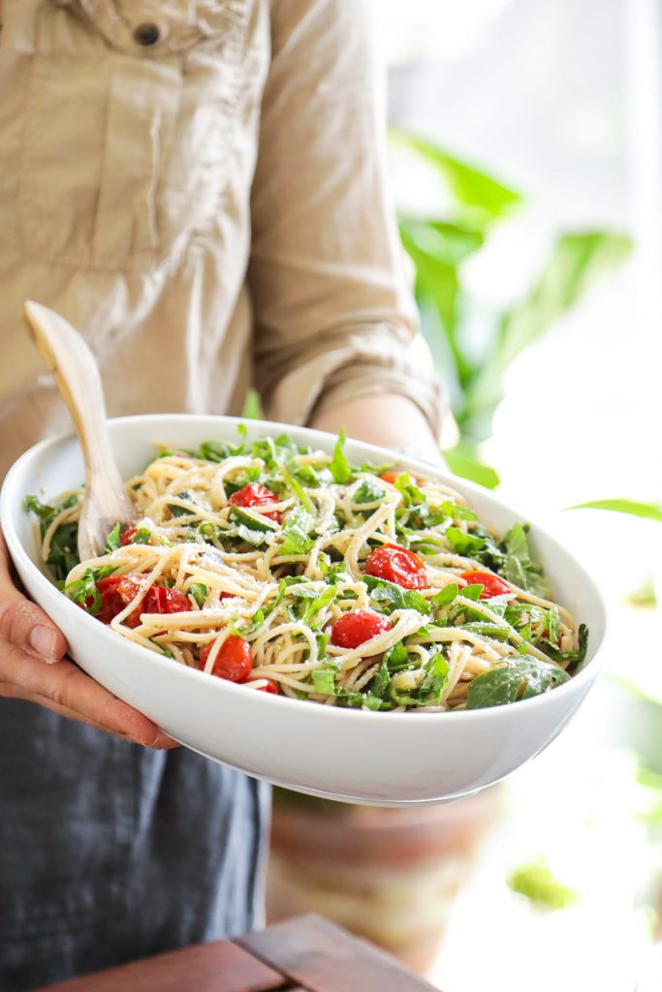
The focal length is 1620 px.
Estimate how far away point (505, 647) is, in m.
0.775
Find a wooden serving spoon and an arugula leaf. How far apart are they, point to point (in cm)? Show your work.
Wooden serving spoon: at (86, 425), depth ≈ 88.4 cm
Arugula leaf: at (513, 682), depth ≈ 74.2 cm
Offset across the image ≈ 25.0 cm
Depth offset = 88.4 − 74.2 = 14.2 cm
Straight-line distance = √(offset across the image² + depth offset²) = √(25.0² + 14.2²) = 28.8 cm
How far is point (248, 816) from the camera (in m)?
1.098
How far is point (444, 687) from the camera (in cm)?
74.8
